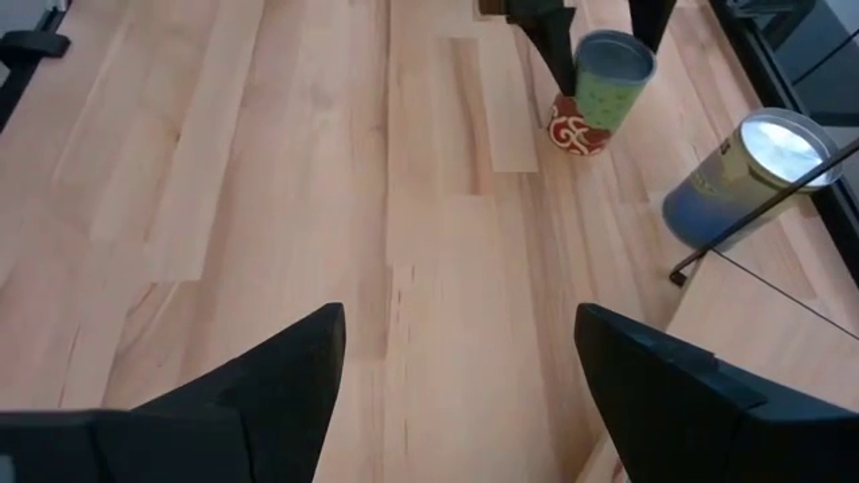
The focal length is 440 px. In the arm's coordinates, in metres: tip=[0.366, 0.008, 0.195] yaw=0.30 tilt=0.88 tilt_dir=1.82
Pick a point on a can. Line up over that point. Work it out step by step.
Can: pixel (599, 93)
Spot straight below the gripper: (423, 428)
Gap right in the image: about 0.132 m
Gap up in the image: about 0.236 m
Image right, in the arm's axes = (cos(yaw), sin(yaw)) = (cos(0.30), sin(0.30)) = (0.955, 0.296)
Image up, in the arm's axes = (-sin(yaw), cos(yaw)) = (-0.296, 0.955)
Move = gap right * image right + gap up * image up = 0.132 * (0.955, 0.296) + 0.236 * (-0.296, 0.955) = (0.056, 0.264) m
Goal = tip + move = (0.366, 0.008) + (0.056, 0.264) = (0.422, 0.272) m
Length of the move = sqrt(0.056^2 + 0.264^2) = 0.270 m
Already lined up (within 0.02 m)? 0.270 >= 0.02, so no
